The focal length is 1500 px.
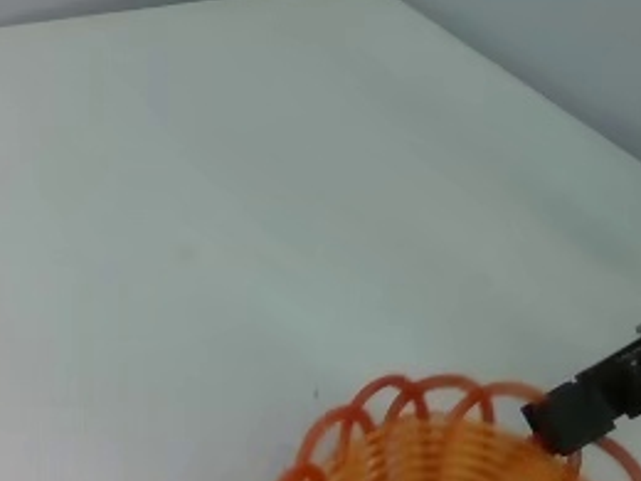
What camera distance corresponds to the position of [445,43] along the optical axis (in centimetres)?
87.7

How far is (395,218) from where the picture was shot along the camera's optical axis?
0.648 meters

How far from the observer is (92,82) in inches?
24.66

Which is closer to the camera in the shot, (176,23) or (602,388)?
(602,388)

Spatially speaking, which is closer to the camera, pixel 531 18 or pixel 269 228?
pixel 269 228

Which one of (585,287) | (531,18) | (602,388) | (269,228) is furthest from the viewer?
(531,18)

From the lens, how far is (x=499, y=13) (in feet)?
2.878

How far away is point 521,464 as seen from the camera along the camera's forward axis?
0.439 m

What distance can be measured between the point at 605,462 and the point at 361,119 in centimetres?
23.9

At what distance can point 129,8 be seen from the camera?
721mm

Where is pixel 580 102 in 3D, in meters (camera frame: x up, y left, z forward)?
(0.080, -0.150, 0.866)

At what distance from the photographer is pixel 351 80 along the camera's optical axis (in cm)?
76.1

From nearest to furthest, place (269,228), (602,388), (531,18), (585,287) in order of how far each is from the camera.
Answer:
(602,388), (269,228), (585,287), (531,18)

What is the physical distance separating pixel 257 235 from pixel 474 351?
3.75 inches

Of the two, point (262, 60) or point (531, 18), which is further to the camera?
point (531, 18)

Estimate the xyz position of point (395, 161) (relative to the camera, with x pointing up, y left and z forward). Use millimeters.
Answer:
(37, -35, 700)

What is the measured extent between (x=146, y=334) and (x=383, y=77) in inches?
13.05

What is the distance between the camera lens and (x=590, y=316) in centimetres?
65.2

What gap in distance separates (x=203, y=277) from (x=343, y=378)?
63mm

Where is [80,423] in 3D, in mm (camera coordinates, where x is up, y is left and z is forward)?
(-53, 70, 437)

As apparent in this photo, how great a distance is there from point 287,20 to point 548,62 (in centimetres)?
16.8

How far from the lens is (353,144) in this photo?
0.694 meters

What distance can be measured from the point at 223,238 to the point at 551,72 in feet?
1.190
